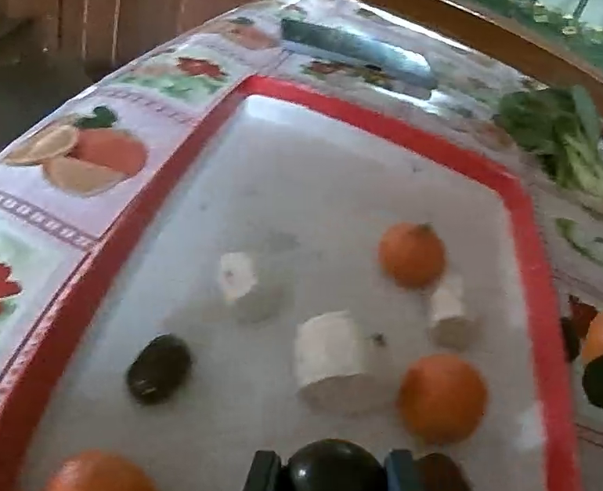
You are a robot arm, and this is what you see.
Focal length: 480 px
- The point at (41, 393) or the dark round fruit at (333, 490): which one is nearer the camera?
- The dark round fruit at (333, 490)
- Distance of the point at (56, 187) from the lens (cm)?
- 22.5cm
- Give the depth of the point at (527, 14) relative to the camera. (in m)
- 1.137m
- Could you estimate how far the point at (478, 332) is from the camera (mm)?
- 231mm
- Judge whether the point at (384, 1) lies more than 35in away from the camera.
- Yes
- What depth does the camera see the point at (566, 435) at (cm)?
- 16.8cm
